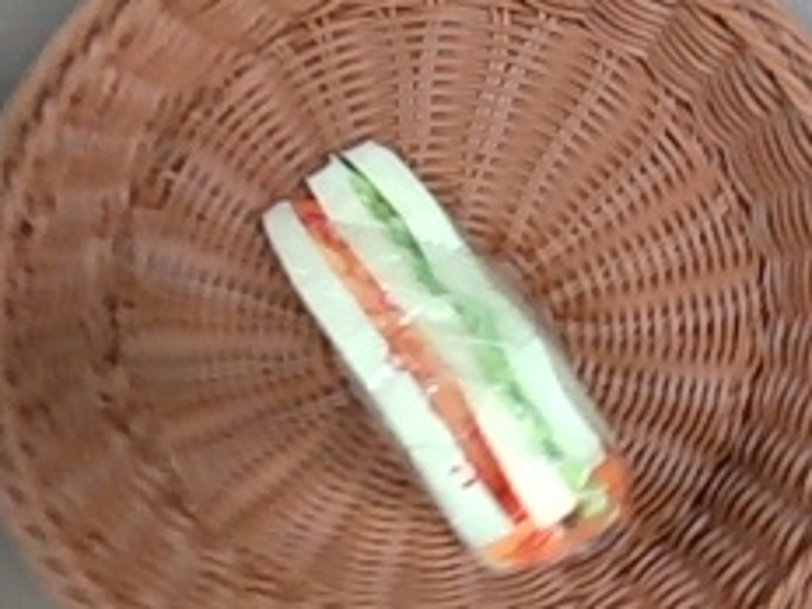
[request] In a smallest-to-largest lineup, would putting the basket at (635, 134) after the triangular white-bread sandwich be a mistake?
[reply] no
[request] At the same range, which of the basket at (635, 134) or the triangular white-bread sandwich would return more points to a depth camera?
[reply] the basket
